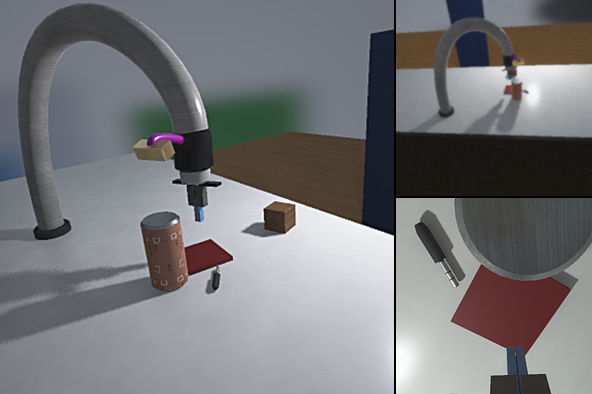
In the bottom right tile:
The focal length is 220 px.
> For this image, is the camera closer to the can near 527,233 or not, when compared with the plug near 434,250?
Yes
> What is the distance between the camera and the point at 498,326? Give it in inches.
Its depth is about 9.5 inches.
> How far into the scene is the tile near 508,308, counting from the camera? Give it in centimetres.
Depth: 23.3 centimetres.
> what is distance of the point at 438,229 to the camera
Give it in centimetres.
21.7 centimetres or so.
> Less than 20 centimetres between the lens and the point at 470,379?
No
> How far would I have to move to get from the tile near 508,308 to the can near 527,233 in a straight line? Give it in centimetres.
About 14.1 centimetres, straight-line.
